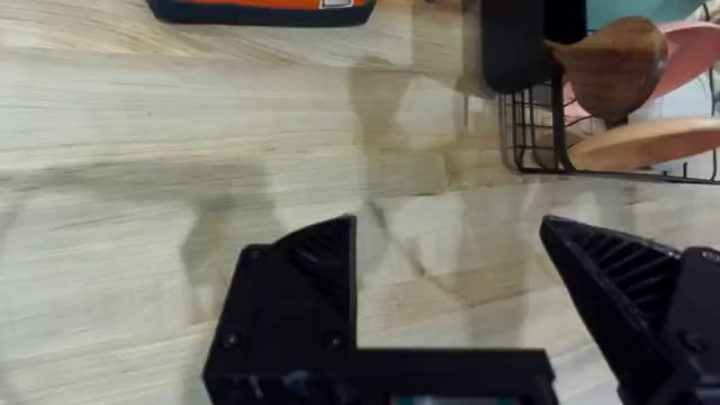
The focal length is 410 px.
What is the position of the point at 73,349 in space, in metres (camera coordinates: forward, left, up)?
(0.312, 0.216, -0.109)

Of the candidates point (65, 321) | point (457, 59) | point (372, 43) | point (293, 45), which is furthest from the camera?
point (457, 59)

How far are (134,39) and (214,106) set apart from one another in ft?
0.266

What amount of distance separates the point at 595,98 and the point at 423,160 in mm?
188

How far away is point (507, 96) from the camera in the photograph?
523 mm

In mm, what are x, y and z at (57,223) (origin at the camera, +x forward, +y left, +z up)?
(313, 228, -13)

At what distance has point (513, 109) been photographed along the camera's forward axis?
0.524m

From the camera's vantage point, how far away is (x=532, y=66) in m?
0.402

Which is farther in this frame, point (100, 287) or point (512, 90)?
point (512, 90)

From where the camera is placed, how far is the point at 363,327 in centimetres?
41.6

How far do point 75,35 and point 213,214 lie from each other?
0.177 meters

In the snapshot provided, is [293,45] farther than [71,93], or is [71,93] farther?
[293,45]

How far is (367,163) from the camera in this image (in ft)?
1.413

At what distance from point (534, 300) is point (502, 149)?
19.7cm

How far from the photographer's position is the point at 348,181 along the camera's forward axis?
41.9cm

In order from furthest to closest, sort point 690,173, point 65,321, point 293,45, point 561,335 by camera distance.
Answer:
point 690,173 → point 561,335 → point 293,45 → point 65,321

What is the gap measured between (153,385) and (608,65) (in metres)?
0.426

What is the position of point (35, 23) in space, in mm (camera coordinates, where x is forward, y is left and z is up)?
(316, 248, 142)

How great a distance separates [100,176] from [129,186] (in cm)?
2.2

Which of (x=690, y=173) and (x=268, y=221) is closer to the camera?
(x=268, y=221)

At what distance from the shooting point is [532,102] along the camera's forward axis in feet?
1.720

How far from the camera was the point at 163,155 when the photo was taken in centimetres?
34.8

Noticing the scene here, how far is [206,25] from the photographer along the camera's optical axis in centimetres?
37.1
